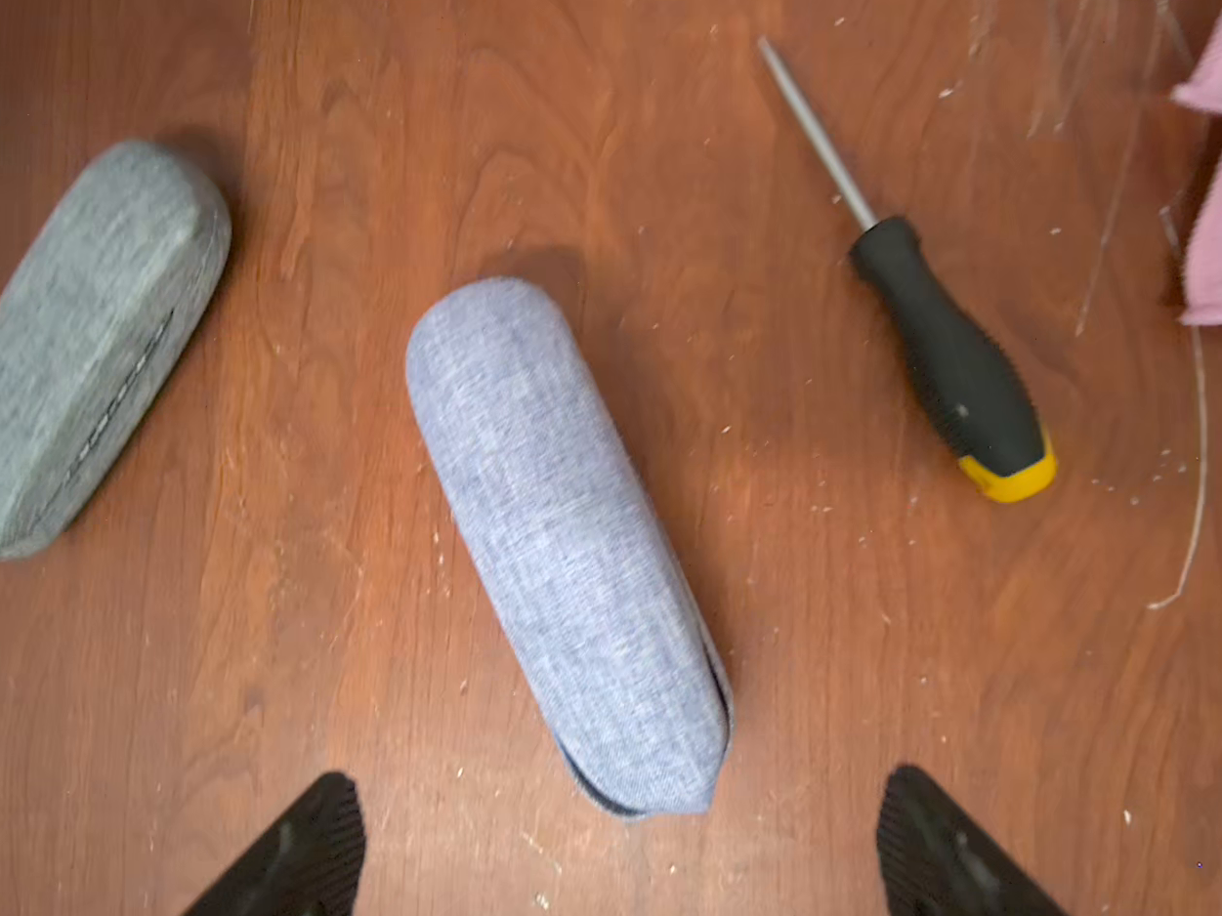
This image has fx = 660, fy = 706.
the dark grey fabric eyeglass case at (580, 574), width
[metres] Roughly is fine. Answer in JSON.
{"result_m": 0.06}
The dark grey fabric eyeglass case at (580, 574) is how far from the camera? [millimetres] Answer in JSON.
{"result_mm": 189}
